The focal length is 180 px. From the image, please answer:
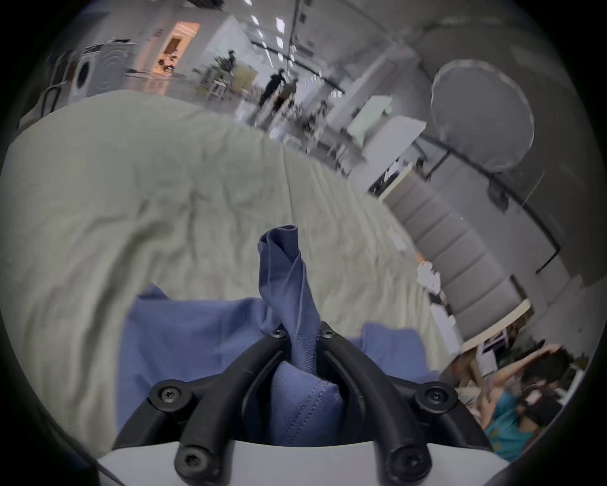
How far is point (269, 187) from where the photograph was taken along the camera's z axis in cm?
43.4

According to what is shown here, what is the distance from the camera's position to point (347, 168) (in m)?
3.64

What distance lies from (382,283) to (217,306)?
1.337 ft

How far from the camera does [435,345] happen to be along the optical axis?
395 mm

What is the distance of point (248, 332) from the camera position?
0.16 m

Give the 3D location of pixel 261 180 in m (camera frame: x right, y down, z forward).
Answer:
(-0.110, -0.164, 0.438)

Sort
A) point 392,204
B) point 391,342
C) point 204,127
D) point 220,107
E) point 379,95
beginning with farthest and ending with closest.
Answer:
point 379,95
point 220,107
point 392,204
point 204,127
point 391,342

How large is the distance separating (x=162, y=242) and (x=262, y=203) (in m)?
0.22

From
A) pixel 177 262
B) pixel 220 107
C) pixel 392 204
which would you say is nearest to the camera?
pixel 177 262

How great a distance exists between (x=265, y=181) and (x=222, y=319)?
377 mm

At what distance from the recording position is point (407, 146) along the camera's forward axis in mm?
2232

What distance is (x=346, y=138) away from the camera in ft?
10.61

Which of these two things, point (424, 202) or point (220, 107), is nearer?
point (424, 202)

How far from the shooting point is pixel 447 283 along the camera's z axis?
70.9cm

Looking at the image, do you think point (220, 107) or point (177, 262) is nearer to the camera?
point (177, 262)

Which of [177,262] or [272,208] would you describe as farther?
[272,208]

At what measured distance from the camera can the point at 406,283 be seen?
0.55 m

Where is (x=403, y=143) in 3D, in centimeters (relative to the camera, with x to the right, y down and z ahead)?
(160.8, -160.6, 232.2)

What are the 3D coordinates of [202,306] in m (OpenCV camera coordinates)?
(-0.104, 0.064, 0.158)

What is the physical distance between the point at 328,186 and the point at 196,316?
70.8 centimetres

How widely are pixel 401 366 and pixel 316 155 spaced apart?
4.30 meters

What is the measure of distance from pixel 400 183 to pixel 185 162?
1296 mm

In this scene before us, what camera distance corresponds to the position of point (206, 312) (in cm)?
15.3
